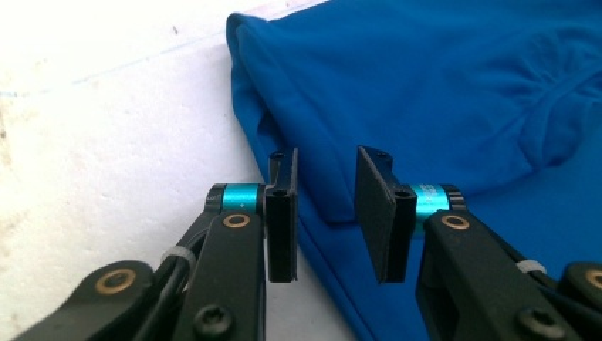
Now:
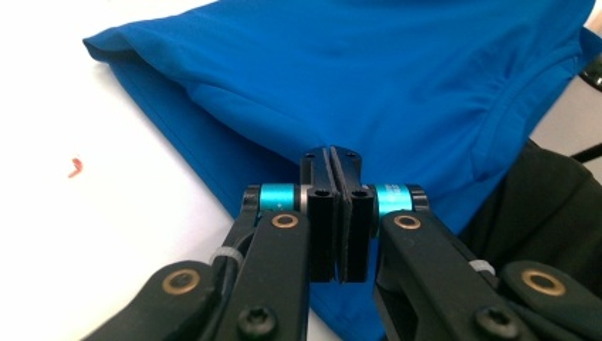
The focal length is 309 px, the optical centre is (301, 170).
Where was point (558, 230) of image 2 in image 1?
out of view
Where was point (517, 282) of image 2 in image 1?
on the gripper
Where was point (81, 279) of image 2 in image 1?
out of view
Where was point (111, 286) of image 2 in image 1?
out of view
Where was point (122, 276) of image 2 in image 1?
out of view
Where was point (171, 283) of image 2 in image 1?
on the gripper
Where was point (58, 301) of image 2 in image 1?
out of view
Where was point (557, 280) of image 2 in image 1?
on the gripper
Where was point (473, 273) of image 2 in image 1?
on the gripper
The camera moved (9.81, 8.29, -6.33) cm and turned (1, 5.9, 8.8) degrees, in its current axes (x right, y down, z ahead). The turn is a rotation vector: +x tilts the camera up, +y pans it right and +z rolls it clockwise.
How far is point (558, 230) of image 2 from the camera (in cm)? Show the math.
Same point in image 1: out of view, so can't triangulate
Depth ≈ 35.3 cm
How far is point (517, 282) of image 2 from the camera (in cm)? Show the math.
Same point in image 1: it moves with the camera, so can't triangulate
Depth ≈ 5.5 cm
